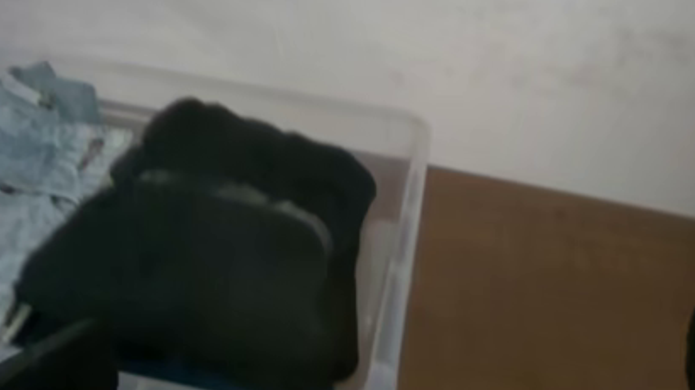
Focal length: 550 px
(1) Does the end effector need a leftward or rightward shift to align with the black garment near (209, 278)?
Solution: The black garment near (209, 278) is positioned to the gripper's left.
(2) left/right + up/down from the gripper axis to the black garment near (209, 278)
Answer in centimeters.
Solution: The alignment correction needed for the black garment near (209, 278) in the tool frame is 6.4 cm left and 6.1 cm down.
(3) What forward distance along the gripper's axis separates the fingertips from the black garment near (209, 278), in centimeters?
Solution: Along the gripper's pointing direction, the black garment near (209, 278) lies ahead of the fingertips by 9.6 cm.
